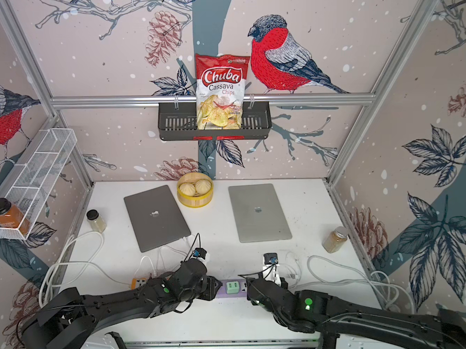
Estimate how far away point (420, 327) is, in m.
0.450
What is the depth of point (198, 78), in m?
0.874
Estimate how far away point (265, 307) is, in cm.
59.3
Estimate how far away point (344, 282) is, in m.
0.897
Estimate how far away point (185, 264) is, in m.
0.645
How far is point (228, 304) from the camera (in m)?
0.858
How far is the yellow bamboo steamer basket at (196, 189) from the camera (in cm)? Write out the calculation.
Edges: (177, 189), (214, 189)
True size ≈ 16.3 cm
Size in pixels = 214 − 177 = 37 px
Focal length ≈ 250 px
Distance from the camera = focal length × true size ÷ size in pixels = 250 × 16.3 ÷ 37 = 110.1 cm
